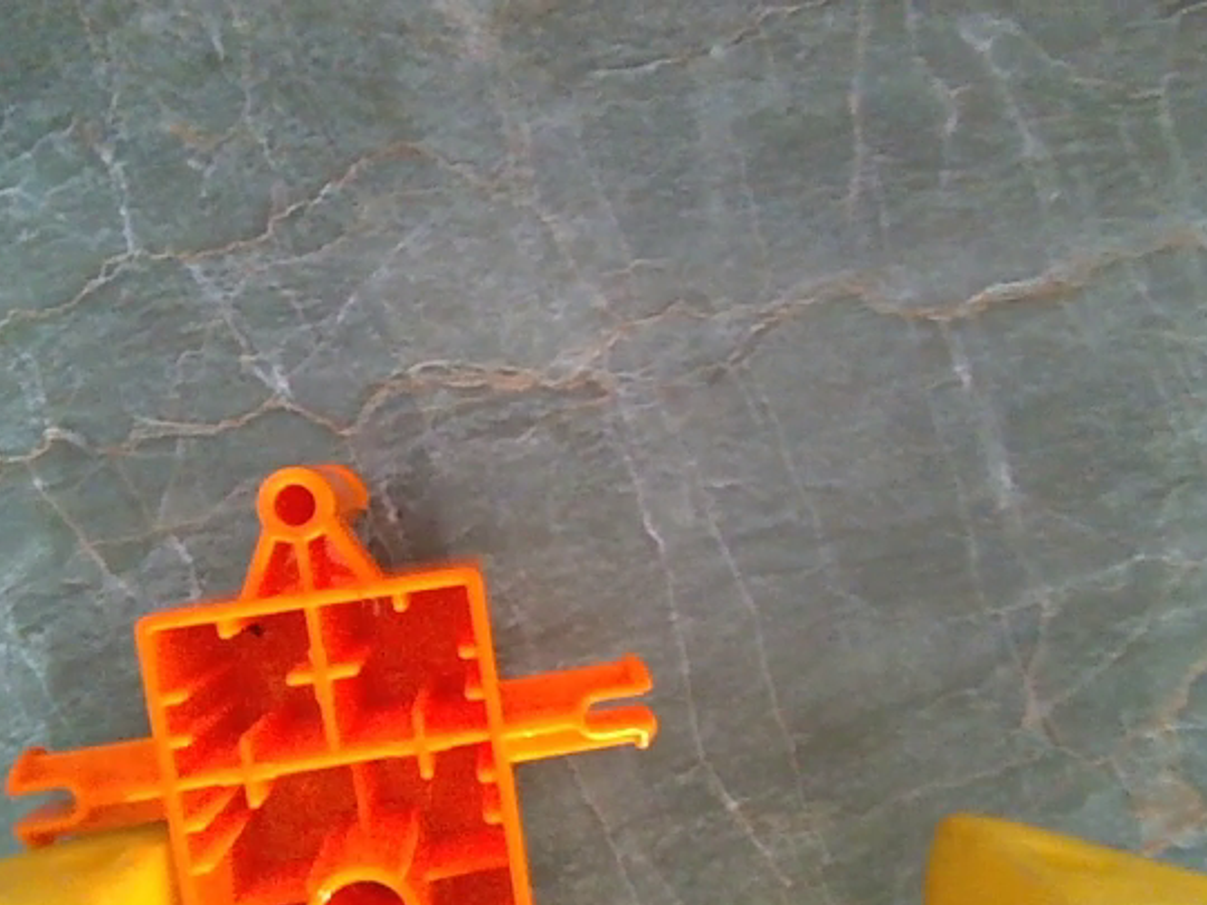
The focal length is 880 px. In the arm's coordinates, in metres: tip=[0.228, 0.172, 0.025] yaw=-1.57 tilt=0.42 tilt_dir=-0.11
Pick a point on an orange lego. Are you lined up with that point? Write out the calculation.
Orange lego: pixel (343, 736)
Spot straight below the gripper: (570, 814)
Offset right in the image ≈ -0.022 m
Offset up in the image ≈ 0.016 m
Image right, in the arm's axes = (cos(yaw), sin(yaw)) = (cos(-1.57), sin(-1.57)) = (0.001, -1.000)
Image up, in the arm's axes = (-sin(yaw), cos(yaw)) = (1.000, 0.001)
Move = offset right × image right + offset up × image up = -0.022 × (0.001, -1.000) + 0.016 × (1.000, 0.001) = (0.016, 0.022) m
Goal = tip + move = (0.228, 0.172) + (0.016, 0.022) = (0.244, 0.194) m
Distance to move = √(0.016² + 0.022²) = 0.027 m
Lined up (within 0.02 m)? 0.027 ≥ 0.02, so no
